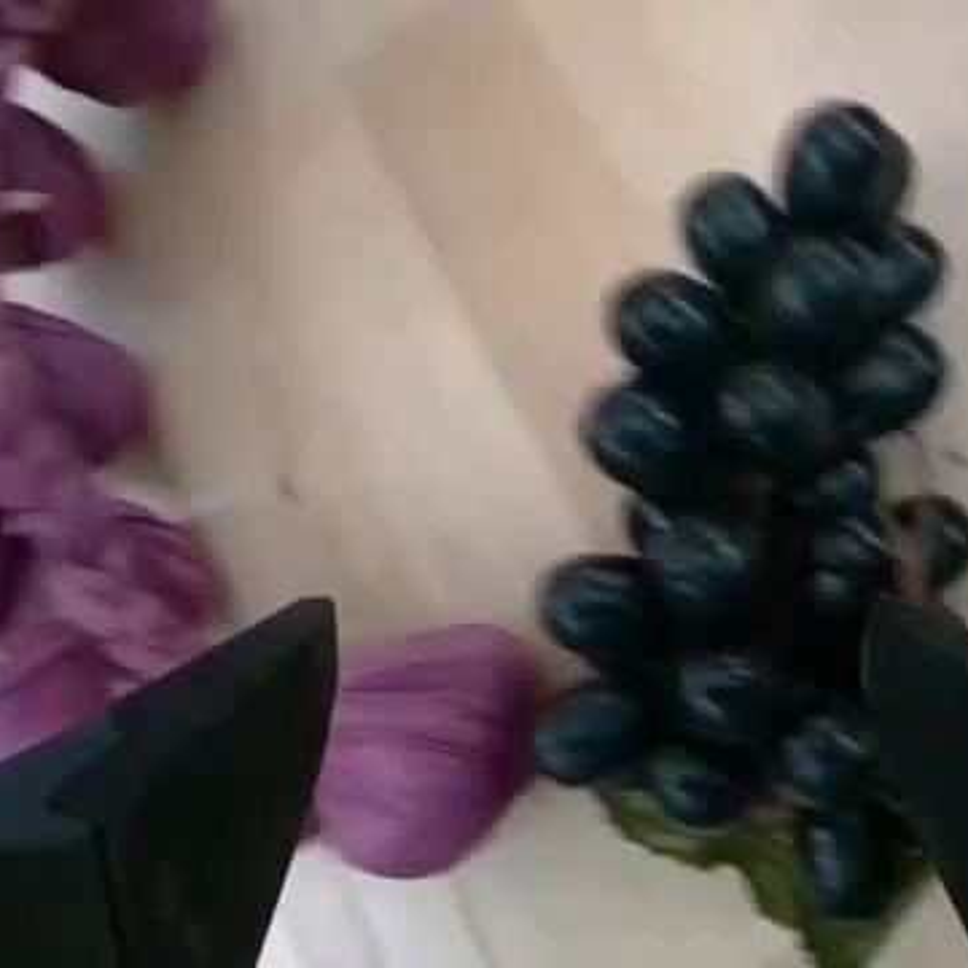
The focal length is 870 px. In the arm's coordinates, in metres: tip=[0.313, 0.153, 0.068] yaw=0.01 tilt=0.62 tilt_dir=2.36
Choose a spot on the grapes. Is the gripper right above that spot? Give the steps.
Grapes: pixel (764, 445)
Going straight down, the gripper lands at: (670, 620)
Error right in the image ≈ 0.015 m
Error up in the image ≈ 0.025 m
Image right, in the arm's axes = (cos(yaw), sin(yaw)) = (cos(0.01), sin(0.01)) = (1.000, 0.010)
Image up, in the arm's axes = (-sin(yaw), cos(yaw)) = (-0.010, 1.000)
Move = error right × image right + error up × image up = 0.015 × (1.000, 0.010) + 0.025 × (-0.010, 1.000) = (0.015, 0.025) m
Goal = tip + move = (0.313, 0.153) + (0.015, 0.025) = (0.328, 0.178) m
Distance to move = √(0.015² + 0.025²) = 0.029 m
Lined up (within 0.02 m)? 0.029 ≥ 0.02, so no
